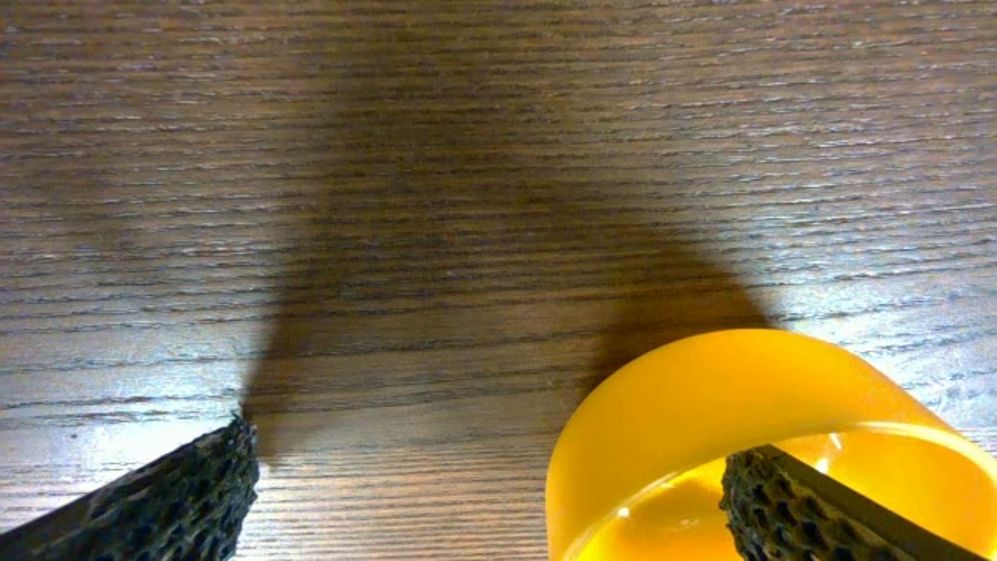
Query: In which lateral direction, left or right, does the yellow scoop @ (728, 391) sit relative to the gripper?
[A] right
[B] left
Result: A
